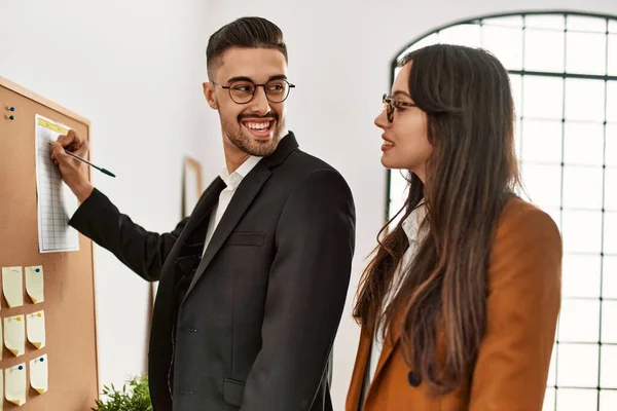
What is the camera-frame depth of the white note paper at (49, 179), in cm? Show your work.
Edge pixels: (54, 120), (57, 252)
True size across the line of sight: about 35.5 cm
Size in pixels = sqrt((57 - 54)^2 + (252 - 120)^2) = 132 px
Focal length: about 680 px
Depth = focal length * true size / size in pixels = 680 * 35.5 / 132 = 182.9 cm
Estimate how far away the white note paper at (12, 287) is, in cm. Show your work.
Edge pixels: (11, 266), (13, 307)
True size across the line of sight: about 9.5 cm
Size in pixels = sqrt((13 - 11)^2 + (307 - 266)^2) = 41 px
Depth = focal length * true size / size in pixels = 680 * 9.5 / 41 = 157.6 cm
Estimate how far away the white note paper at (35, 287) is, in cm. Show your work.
Edge pixels: (32, 266), (35, 304)
True size across the line of sight: about 9.5 cm
Size in pixels = sqrt((35 - 32)^2 + (304 - 266)^2) = 38 px
Depth = focal length * true size / size in pixels = 680 * 9.5 / 38 = 170.0 cm
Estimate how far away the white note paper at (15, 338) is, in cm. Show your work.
Edge pixels: (15, 315), (15, 356)
True size across the line of sight: about 9.5 cm
Size in pixels = 356 - 315 = 41 px
Depth = focal length * true size / size in pixels = 680 * 9.5 / 41 = 157.6 cm
